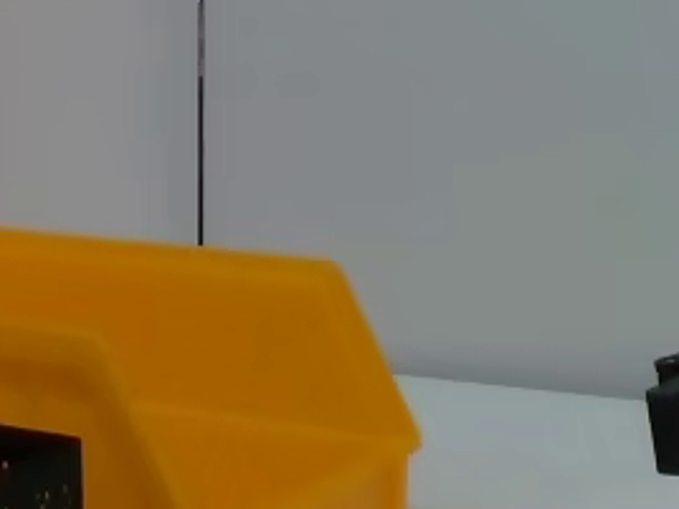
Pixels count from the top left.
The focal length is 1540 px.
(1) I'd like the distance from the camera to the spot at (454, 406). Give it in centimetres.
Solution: Close to 81.9 centimetres.
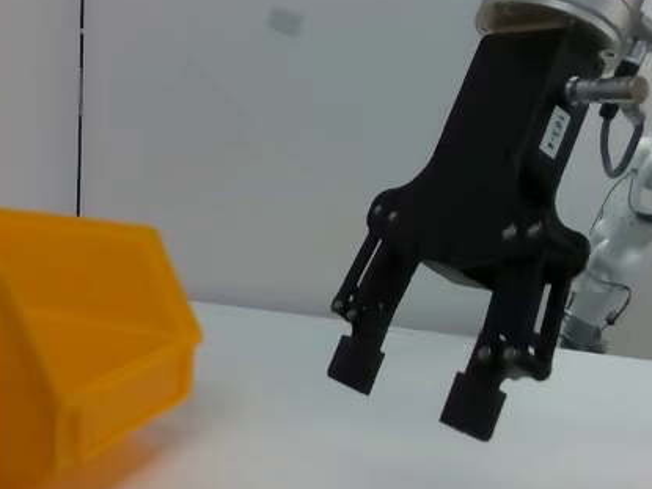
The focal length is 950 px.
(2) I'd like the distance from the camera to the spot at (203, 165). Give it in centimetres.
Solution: Close to 87.0 centimetres.
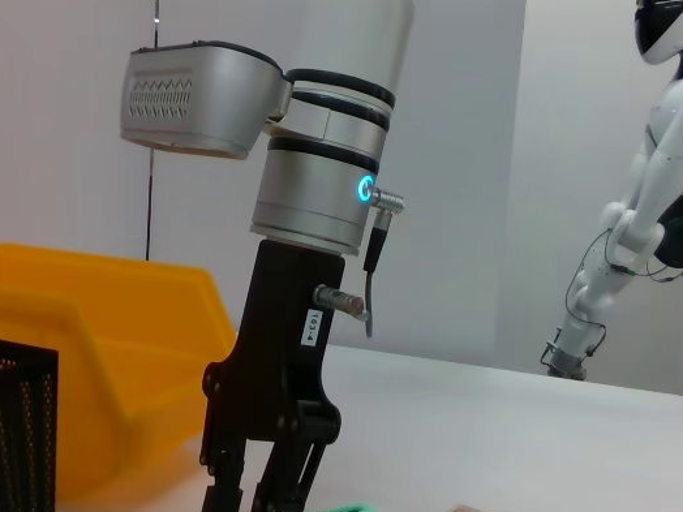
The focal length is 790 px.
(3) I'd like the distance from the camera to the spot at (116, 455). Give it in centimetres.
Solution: Close to 41.9 centimetres.
